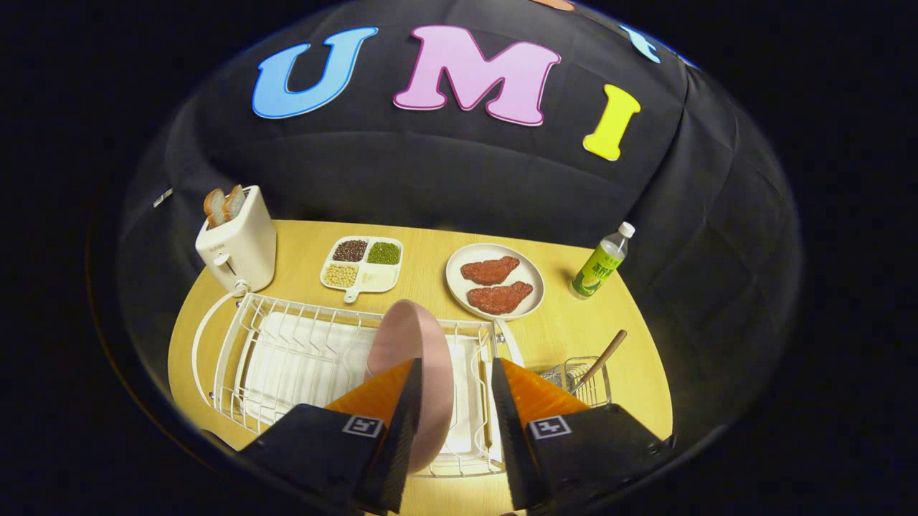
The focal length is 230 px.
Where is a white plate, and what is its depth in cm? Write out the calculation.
Position in the image: (531, 273)
Edge pixels: (448, 260), (541, 303)
Apparent span = √((541 − 448)² + (303 − 260)²) = 102 px
Actual span ≈ 20.3 cm
Depth = focal length × actual span ÷ apparent span = 230 × 20.3 ÷ 102 = 45.8 cm
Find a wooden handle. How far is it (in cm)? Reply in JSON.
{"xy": [606, 355], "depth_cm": 24.4}
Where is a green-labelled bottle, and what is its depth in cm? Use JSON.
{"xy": [601, 263], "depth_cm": 39.7}
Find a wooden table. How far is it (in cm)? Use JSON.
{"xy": [430, 244], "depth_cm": 52.2}
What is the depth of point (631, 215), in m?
0.730
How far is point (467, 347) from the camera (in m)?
0.341
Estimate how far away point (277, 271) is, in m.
0.381
